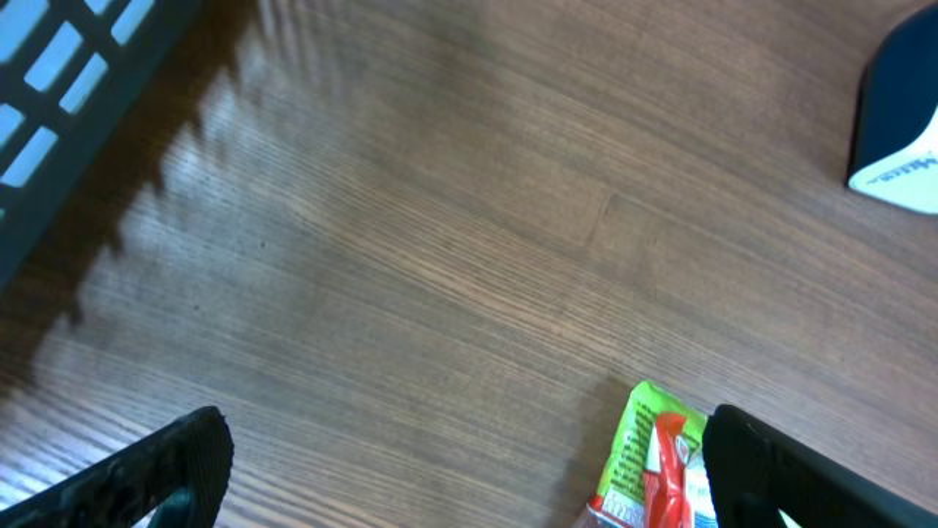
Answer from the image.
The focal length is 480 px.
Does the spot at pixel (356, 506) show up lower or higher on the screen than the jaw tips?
Lower.
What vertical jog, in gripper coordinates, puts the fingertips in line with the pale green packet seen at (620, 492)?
Down by 14.3 cm.
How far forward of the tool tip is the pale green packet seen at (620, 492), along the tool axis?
10.0 cm.
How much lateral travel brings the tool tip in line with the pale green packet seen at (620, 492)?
Right by 7.9 cm.
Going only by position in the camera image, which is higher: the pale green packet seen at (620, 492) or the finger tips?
The finger tips.
